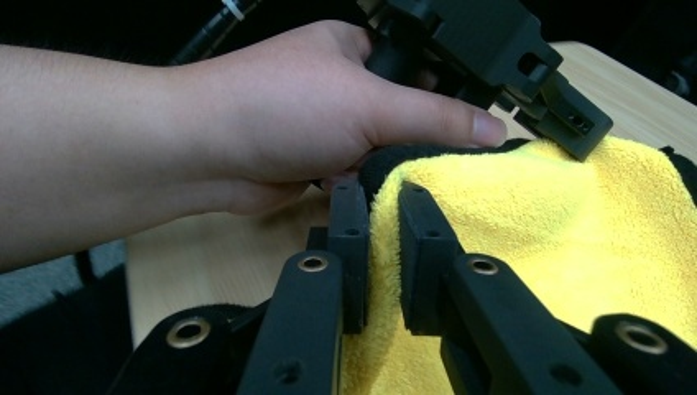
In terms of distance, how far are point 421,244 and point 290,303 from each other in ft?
0.102

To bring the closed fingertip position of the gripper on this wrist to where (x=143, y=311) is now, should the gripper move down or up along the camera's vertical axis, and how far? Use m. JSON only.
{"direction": "down", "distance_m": 0.052}

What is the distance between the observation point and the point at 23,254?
0.525 feet

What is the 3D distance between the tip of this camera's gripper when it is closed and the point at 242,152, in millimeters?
72

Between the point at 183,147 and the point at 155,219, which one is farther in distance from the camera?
the point at 155,219

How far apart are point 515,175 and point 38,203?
207 mm

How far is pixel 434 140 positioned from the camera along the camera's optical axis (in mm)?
157

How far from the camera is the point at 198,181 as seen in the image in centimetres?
16.4

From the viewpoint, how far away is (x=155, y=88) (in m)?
0.147

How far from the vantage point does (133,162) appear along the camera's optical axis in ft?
0.489

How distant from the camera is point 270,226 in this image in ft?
0.747

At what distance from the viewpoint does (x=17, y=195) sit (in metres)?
0.142

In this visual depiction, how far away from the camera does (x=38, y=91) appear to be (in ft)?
0.454

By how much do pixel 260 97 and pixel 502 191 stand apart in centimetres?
11.2

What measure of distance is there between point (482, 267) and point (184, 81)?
0.137 meters

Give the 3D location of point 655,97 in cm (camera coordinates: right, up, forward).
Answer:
(36.4, 11.8, 42.1)

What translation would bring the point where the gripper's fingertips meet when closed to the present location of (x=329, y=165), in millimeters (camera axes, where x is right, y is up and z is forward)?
(-17, 20, 45)

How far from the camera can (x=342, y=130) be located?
0.148m

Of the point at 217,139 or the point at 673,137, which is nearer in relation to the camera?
the point at 217,139

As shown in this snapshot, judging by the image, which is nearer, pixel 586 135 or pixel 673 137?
pixel 586 135

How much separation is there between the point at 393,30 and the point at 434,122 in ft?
0.151

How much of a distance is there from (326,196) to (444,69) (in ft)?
0.376

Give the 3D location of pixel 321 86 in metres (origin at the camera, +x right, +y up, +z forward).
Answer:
(-0.011, 0.044, 0.143)

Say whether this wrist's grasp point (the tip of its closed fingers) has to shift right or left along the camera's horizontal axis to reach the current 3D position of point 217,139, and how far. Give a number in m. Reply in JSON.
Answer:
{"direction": "left", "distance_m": 0.063}

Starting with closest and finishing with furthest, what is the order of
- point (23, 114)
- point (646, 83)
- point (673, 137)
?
point (23, 114) < point (673, 137) < point (646, 83)

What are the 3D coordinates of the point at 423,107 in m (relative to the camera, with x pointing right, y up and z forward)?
(0.032, 0.037, 0.150)

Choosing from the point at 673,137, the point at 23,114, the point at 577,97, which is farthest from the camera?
the point at 673,137
